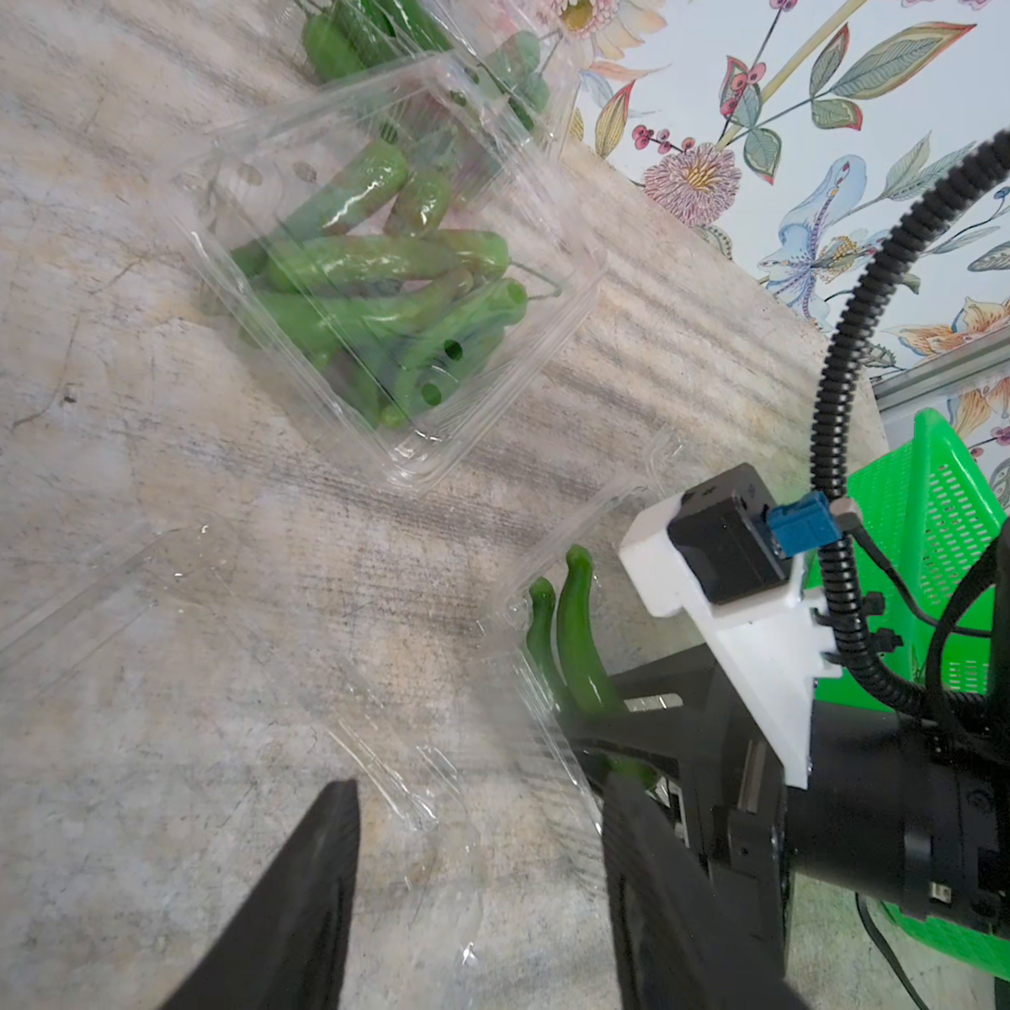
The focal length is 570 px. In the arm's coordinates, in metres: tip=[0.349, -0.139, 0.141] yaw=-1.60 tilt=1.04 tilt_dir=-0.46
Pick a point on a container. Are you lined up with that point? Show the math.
Container: pixel (401, 334)
Going straight down, the gripper lands at: (258, 792)
Error right in the picture: about 0.019 m
Error up in the picture: about 0.162 m
Picture right, in the arm's axes = (cos(yaw), sin(yaw)) = (cos(-1.60), sin(-1.60)) = (-0.029, -1.000)
Picture up, in the arm's axes = (-sin(yaw), cos(yaw)) = (1.000, -0.029)
Move = error right * picture right + error up * picture up = 0.019 * (-0.029, -1.000) + 0.162 * (1.000, -0.029) = (0.161, -0.024) m
Target = tip + move = (0.349, -0.139) + (0.161, -0.024) = (0.510, -0.163) m
Distance to move = sqrt(0.161^2 + (-0.024)^2) = 0.163 m
Lined up (within 0.02 m)? 0.163 >= 0.02, so no
